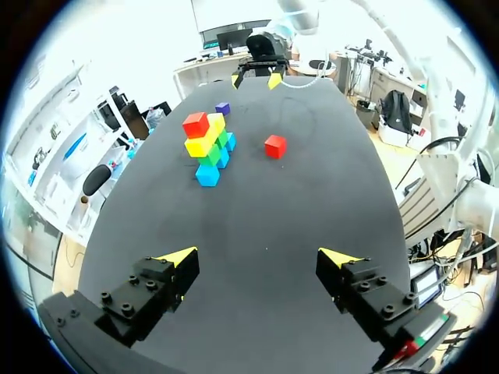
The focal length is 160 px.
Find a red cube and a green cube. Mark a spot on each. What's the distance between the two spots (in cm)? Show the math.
Red cube: at (276, 144), depth ~ 29.7 cm
Green cube: at (214, 156), depth ~ 27.1 cm
Difference across the image ~ 11.3 cm
Depth difference = 29.7 - 27.1 = 2.6 cm
Straight-line distance = sqrt(difference across the image**2 + depth difference**2) = sqrt(11.3**2 + 2.6**2) = 11.6 cm
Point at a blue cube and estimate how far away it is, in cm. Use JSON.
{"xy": [207, 174], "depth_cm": 27.0}
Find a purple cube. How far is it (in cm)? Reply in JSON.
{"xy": [222, 108], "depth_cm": 43.0}
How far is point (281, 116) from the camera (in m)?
0.412
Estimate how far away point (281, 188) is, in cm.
27.4
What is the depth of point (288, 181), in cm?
27.9
